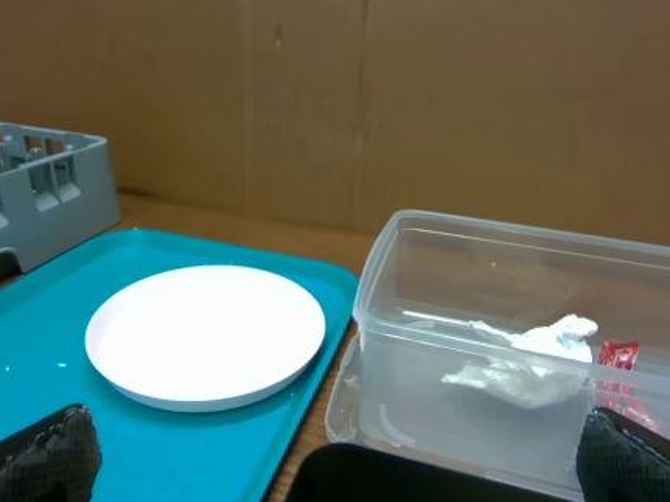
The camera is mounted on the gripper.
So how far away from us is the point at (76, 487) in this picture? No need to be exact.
3 inches.
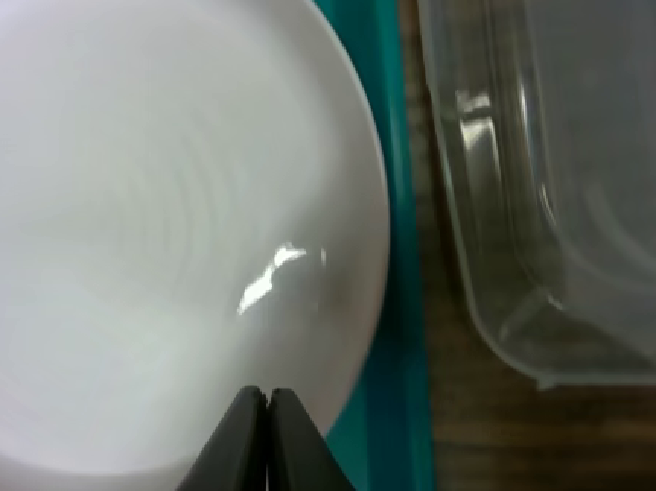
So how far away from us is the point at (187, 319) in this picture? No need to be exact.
6 inches.
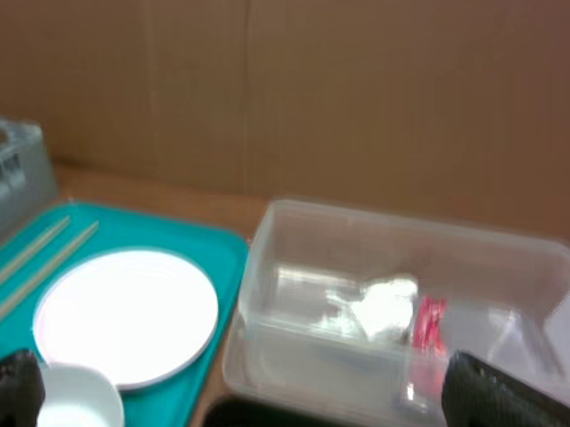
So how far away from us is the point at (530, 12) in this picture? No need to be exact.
20 inches.
